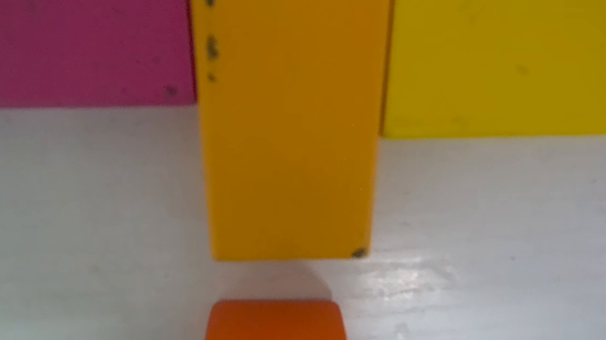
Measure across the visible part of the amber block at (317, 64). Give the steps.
Physical size: about 2.9 cm
Edges: (196, 64), (388, 64)
Size in pixels = 388 - 196 = 192 px
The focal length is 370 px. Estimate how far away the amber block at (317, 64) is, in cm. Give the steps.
Depth = focal length * physical size / size in pixels = 370 * 2.9 / 192 = 5.6 cm
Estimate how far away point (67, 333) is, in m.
0.09
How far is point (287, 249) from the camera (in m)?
0.07
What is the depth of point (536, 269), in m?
0.09
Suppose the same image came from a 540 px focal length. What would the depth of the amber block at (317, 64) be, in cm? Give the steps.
Depth = focal length * physical size / size in pixels = 540 * 2.9 / 192 = 8.2 cm
